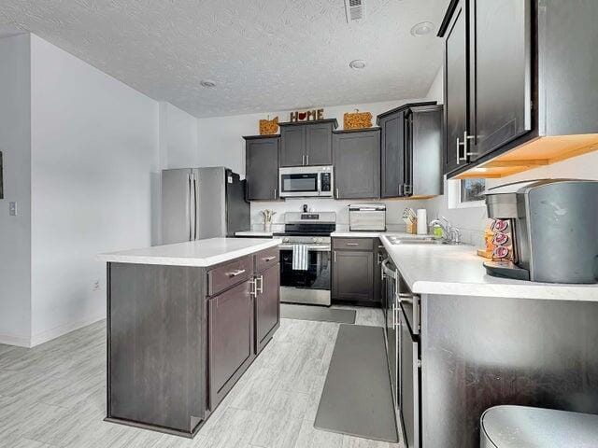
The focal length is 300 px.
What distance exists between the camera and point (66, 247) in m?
2.99

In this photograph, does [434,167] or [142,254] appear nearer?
[142,254]

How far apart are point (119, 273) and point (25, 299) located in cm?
182

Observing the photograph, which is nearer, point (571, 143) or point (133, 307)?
point (571, 143)

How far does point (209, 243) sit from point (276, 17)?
1.90 m

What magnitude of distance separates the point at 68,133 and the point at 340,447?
3.55 m

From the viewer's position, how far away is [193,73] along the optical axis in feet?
11.1

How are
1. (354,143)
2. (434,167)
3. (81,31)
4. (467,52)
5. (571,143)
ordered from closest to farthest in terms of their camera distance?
(571,143) → (467,52) → (81,31) → (434,167) → (354,143)

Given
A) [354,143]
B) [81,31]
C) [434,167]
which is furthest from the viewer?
[354,143]

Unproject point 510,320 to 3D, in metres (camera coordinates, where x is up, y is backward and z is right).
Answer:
(-0.33, -1.02, 0.71)

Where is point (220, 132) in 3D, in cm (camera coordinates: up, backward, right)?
(151, -496, -130)

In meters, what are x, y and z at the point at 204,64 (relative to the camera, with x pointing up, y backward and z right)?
(1.69, -3.19, -1.00)

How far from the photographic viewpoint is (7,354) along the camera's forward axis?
2.52m

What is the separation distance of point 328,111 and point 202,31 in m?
2.26

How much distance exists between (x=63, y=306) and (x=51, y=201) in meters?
1.03

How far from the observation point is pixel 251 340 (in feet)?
7.29

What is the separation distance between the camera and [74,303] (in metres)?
3.06

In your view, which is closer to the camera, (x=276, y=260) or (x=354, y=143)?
(x=276, y=260)

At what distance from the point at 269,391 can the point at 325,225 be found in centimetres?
270

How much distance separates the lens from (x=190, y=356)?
1.58 m

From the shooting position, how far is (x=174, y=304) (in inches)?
62.7

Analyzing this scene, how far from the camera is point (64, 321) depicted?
2963mm

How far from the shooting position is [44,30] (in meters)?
2.61
